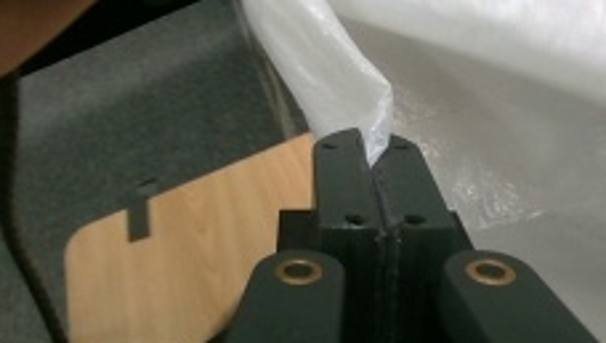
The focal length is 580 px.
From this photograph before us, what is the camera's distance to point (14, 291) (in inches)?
50.20

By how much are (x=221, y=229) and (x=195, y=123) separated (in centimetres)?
98.4

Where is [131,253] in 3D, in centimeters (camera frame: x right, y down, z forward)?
(-14.6, 7.0, 50.2)

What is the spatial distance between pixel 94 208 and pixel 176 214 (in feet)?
3.067

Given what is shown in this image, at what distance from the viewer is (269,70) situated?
1.478 metres

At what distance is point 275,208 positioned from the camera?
492 millimetres

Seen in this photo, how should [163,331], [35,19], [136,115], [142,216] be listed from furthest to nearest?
[136,115]
[142,216]
[163,331]
[35,19]

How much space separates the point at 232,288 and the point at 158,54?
129.1 cm

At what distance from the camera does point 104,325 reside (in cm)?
47.1

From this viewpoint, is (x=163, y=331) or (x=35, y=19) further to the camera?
(x=163, y=331)

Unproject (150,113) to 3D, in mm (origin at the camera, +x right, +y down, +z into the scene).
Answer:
(-395, -153, 1502)

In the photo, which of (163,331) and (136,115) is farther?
(136,115)

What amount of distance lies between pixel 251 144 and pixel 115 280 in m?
0.882

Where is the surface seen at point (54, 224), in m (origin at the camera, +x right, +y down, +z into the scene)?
(-0.580, 0.123, 1.367)

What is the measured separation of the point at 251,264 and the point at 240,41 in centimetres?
119.7

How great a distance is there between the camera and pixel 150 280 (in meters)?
0.483

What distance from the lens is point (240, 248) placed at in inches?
18.88

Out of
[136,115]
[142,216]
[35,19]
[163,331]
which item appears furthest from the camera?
[136,115]

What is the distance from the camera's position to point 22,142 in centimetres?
155.7

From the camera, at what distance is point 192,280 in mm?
474

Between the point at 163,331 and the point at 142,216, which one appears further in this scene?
the point at 142,216

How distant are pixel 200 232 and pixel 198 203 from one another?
30mm

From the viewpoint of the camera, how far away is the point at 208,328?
448mm
